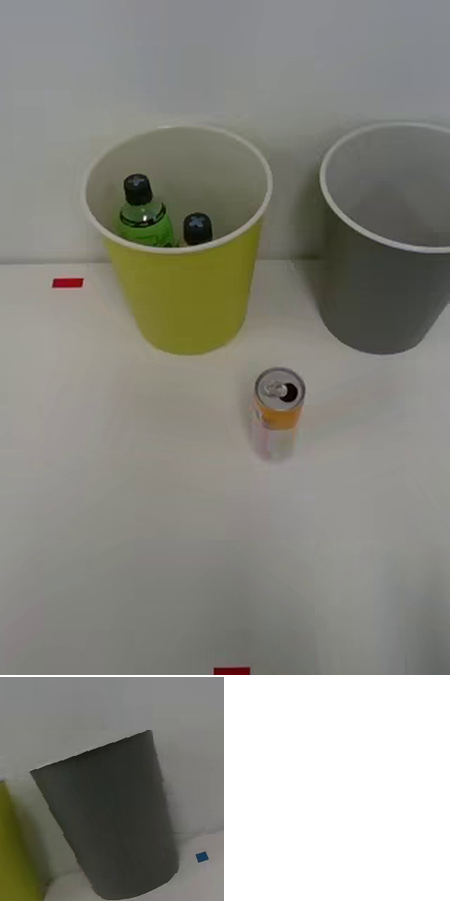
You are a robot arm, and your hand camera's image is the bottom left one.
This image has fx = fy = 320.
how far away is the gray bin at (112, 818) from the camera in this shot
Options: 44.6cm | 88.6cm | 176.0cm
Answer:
44.6cm
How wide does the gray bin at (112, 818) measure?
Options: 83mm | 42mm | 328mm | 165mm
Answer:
165mm
